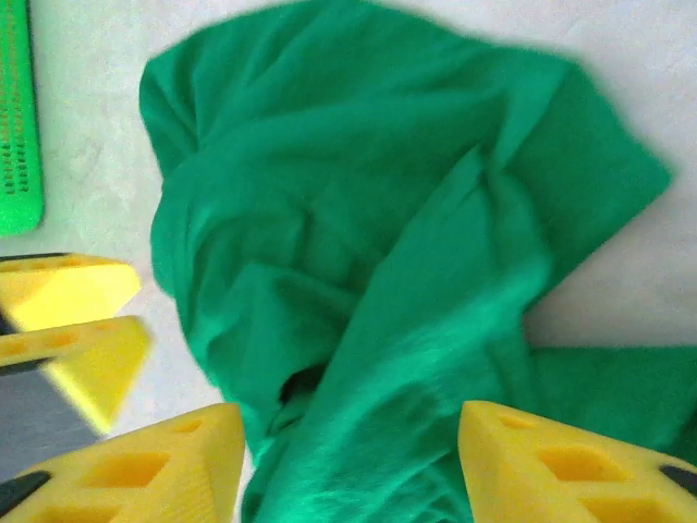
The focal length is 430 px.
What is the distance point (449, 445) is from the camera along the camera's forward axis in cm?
13.6

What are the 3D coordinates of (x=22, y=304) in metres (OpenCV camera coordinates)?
(-0.151, 0.020, 0.199)

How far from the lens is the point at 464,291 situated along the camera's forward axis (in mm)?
117

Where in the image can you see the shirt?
(359, 251)

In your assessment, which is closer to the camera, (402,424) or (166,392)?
(402,424)

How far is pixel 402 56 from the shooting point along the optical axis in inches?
6.96

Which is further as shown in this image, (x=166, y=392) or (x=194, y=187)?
(x=166, y=392)

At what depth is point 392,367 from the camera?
0.122 m

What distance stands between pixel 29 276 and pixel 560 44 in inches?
9.45

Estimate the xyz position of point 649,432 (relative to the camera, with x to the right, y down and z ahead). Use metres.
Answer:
(0.089, 0.049, 0.124)

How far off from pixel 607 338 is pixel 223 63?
0.681ft

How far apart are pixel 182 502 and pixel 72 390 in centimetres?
10.2

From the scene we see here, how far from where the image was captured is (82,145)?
38.3 cm

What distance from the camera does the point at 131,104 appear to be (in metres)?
0.324

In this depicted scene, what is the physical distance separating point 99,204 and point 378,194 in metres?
0.303

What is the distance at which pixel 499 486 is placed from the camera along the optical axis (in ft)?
0.230

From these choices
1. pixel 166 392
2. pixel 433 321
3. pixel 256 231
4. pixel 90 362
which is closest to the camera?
pixel 433 321

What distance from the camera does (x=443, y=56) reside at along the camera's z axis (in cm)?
16.4
